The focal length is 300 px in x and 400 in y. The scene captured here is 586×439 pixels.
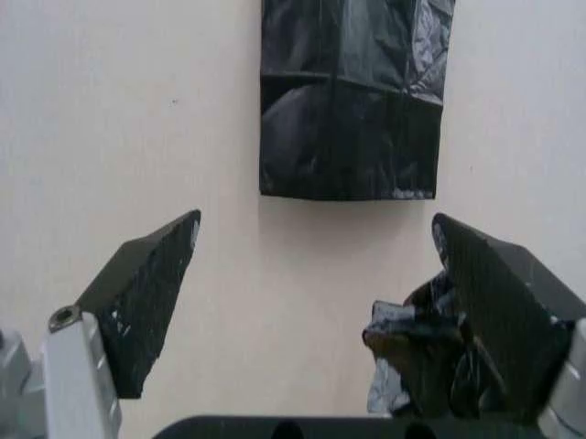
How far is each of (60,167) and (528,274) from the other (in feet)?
1.62

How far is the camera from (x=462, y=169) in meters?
0.52

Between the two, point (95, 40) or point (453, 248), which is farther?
point (95, 40)

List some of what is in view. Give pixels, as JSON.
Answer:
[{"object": "bag", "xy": [407, 343]}]

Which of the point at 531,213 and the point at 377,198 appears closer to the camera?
the point at 377,198

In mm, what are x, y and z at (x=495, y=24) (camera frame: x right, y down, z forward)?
(328, -238, 470)

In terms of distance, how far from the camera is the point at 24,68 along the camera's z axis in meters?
0.37

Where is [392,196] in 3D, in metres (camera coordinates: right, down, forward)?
(0.152, -0.030, 0.446)

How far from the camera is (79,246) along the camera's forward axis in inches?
16.58

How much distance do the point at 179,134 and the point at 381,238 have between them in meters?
0.35

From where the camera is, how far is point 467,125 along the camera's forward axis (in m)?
0.50

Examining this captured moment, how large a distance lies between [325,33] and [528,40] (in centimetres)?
36.7

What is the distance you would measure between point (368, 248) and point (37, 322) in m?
0.52

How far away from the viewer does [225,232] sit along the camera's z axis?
1.512 ft

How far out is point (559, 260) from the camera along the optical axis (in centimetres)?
60.0

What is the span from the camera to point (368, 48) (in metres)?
0.40

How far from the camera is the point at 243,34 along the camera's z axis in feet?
1.34

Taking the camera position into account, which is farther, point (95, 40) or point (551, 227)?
point (551, 227)
